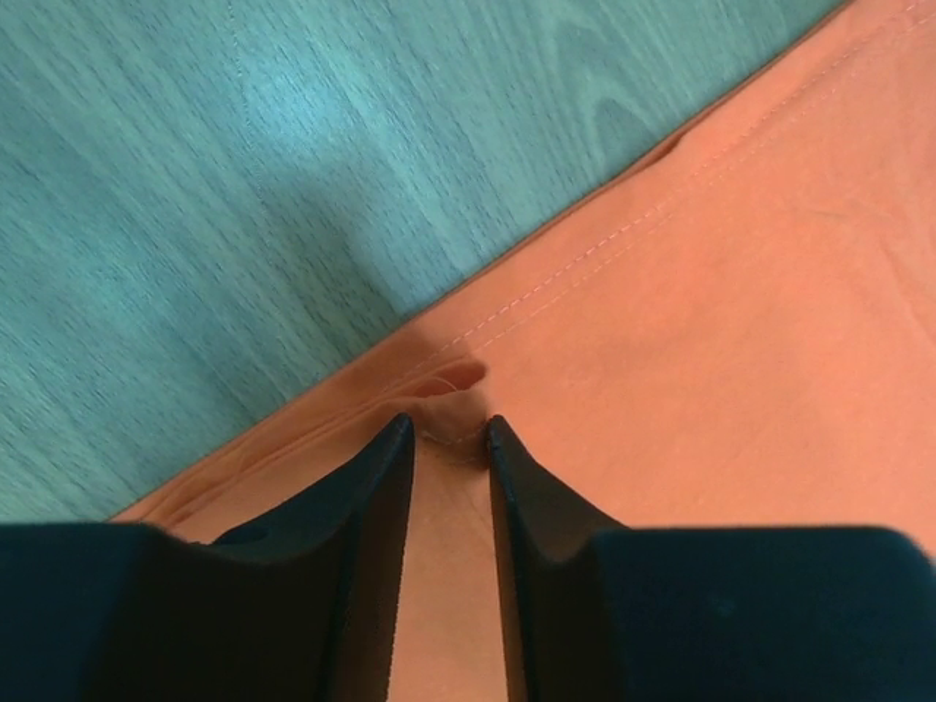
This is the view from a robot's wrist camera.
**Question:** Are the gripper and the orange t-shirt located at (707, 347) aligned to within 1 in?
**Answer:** No

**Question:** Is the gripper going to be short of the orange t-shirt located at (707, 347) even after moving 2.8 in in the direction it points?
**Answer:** No

